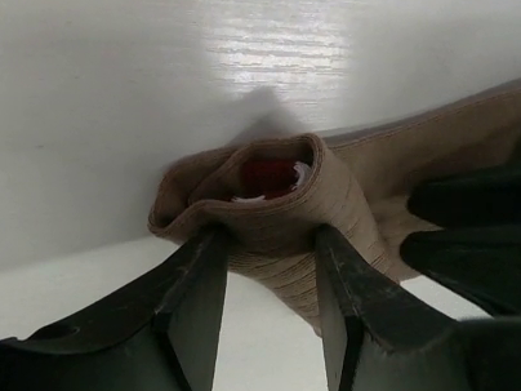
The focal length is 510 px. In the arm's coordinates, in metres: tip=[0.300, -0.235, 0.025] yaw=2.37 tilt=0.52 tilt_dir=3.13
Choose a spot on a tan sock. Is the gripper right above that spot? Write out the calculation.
Tan sock: pixel (365, 174)
Where the gripper would land: (270, 233)
Gap right in the picture ≈ 0.038 m
Gap up in the picture ≈ 0.006 m
Picture right, in the arm's axes = (cos(yaw), sin(yaw)) = (cos(2.37), sin(2.37)) = (-0.717, 0.697)
Picture up, in the arm's axes = (-sin(yaw), cos(yaw)) = (-0.697, -0.717)
Move = gap right · picture right + gap up · picture up = 0.038 · (-0.717, 0.697) + 0.006 · (-0.697, -0.717) = (-0.031, 0.022) m
Goal = tip + move = (0.300, -0.235) + (-0.031, 0.022) = (0.269, -0.213) m
Length of the move = √((-0.031)² + 0.022²) = 0.038 m
Lined up (within 0.02 m)? 0.038 ≥ 0.02, so no
